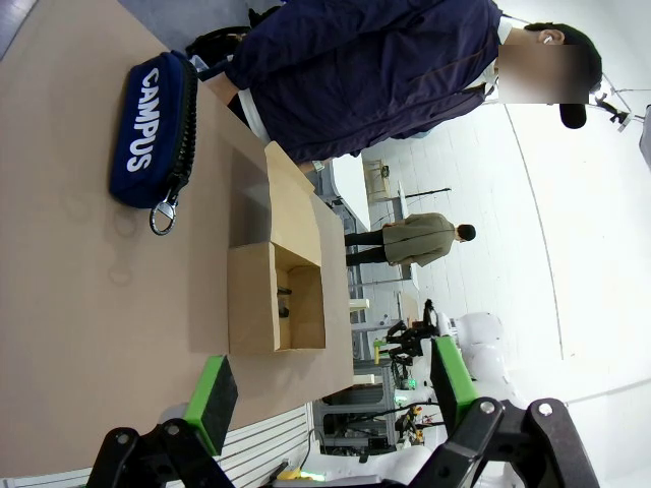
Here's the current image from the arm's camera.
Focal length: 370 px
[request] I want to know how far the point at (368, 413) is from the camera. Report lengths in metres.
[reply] It's about 2.597 m away.
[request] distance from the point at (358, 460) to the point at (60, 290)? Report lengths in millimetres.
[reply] Looks like 953 mm.
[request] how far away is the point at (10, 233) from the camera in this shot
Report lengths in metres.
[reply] The depth is 0.256 m.
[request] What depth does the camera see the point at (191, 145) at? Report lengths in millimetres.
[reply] 410 mm.
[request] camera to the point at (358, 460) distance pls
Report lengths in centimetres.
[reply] About 96.5 cm from the camera.
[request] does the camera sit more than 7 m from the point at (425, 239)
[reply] no
